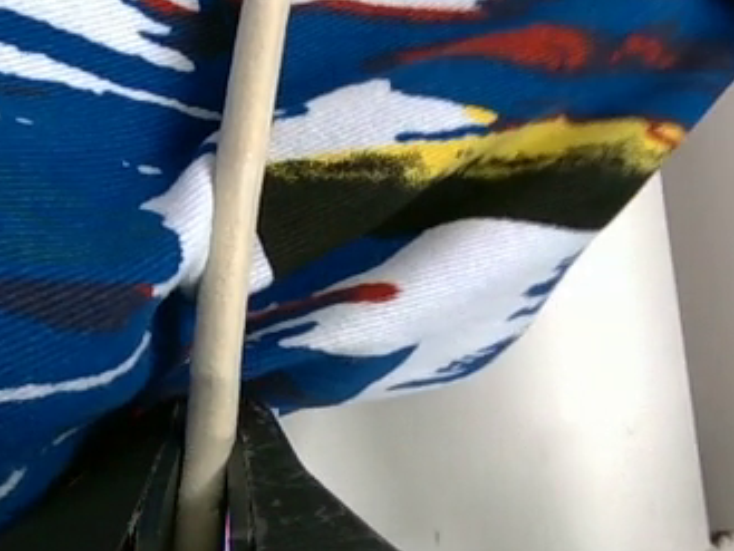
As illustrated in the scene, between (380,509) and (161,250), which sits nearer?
(161,250)

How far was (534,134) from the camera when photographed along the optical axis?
0.160 meters

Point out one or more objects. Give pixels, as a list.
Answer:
- hanger [246,101]

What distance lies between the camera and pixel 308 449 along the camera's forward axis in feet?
0.703

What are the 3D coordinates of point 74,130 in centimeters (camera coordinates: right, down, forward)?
(-4.5, -2.2, 13.0)

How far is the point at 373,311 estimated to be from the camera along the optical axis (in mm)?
142

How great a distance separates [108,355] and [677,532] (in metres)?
0.422

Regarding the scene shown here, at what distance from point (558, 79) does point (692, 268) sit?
456 millimetres

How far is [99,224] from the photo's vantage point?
118 millimetres

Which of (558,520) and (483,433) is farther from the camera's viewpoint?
(558,520)

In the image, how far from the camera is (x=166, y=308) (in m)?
0.124

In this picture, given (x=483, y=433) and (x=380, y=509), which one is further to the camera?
(x=483, y=433)

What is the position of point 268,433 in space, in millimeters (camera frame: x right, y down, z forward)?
(-13, 21, 117)

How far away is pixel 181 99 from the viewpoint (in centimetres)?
14.4

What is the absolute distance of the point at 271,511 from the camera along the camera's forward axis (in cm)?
8.9

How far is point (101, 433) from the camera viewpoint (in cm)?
11.7

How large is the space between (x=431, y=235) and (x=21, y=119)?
0.226 ft
